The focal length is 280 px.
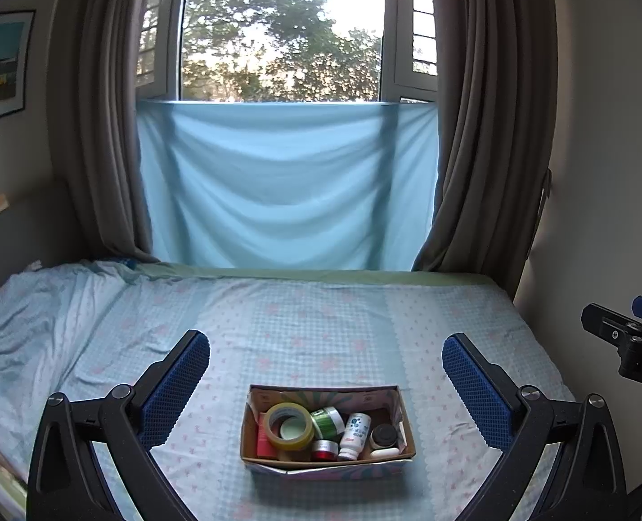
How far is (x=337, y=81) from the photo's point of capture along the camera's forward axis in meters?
0.921

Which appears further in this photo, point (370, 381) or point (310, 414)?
point (370, 381)

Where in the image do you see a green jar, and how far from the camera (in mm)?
[327, 421], 491 mm

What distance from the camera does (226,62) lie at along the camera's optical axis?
34.16 inches

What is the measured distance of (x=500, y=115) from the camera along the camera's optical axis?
2.338ft

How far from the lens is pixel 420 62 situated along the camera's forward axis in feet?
2.737

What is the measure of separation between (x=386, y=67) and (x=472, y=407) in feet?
3.700

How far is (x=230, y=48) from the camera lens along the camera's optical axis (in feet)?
2.738

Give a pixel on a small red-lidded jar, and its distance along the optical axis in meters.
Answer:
(325, 449), 0.450 meters

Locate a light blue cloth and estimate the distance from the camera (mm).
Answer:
(277,182), 1090 mm

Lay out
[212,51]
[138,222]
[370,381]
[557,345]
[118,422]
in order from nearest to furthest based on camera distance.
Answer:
[118,422] → [370,381] → [557,345] → [212,51] → [138,222]

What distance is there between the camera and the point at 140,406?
0.206ft

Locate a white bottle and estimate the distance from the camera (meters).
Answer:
(354, 436), 0.476 meters

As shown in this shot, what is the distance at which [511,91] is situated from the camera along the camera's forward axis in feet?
2.141

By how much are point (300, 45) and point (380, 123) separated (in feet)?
1.508

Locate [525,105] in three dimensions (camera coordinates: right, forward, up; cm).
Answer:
(74.1, 68.0, 56.3)

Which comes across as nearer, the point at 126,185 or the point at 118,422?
the point at 118,422

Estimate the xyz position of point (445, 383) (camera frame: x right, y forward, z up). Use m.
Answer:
(0.322, 0.619, -0.324)

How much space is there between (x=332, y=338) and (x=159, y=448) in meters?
0.558

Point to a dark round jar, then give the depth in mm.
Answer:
[383, 436], 471 mm

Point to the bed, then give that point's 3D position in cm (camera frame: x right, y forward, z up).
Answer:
(327, 325), at (1.8, 81.0, -19.3)

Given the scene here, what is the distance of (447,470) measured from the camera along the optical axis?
0.416 meters

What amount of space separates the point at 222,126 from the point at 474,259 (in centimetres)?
117.4
